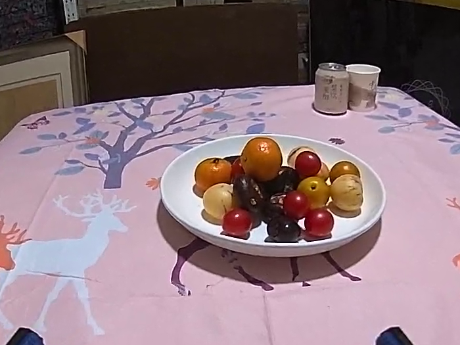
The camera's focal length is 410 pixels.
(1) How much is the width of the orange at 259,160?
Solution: 0.043 m
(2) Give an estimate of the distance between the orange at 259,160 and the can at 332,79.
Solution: 0.375 m
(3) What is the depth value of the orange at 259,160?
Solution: 0.421 m
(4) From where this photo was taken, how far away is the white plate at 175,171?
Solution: 0.492 m
